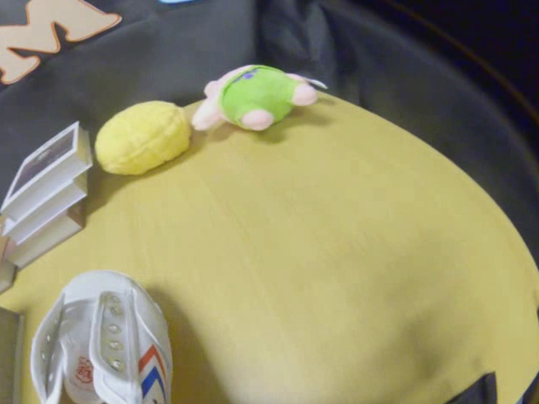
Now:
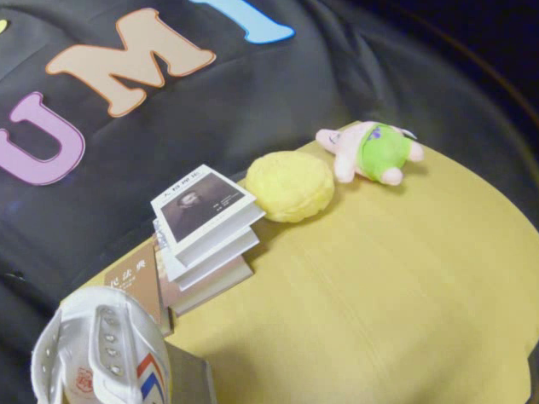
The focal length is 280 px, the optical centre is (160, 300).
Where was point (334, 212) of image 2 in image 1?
[184, 163]
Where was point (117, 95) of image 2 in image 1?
[11, 65]
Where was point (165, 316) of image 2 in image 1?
[8, 270]
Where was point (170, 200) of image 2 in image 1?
[34, 157]
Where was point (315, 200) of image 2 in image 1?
[149, 149]
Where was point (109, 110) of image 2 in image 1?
[2, 78]
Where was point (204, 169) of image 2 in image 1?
[74, 125]
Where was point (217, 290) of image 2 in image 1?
[44, 246]
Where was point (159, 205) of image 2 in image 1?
[26, 162]
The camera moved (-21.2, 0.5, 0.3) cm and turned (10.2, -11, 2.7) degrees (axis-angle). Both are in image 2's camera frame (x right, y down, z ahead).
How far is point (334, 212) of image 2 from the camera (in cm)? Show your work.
Match in image 1: (184, 163)
Lens distortion: too large to triangulate
Estimated depth ≈ 41.3 cm
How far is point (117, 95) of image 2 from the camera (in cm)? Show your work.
Match in image 1: (11, 65)
Lens distortion: too large to triangulate
Estimated depth ≈ 55.2 cm
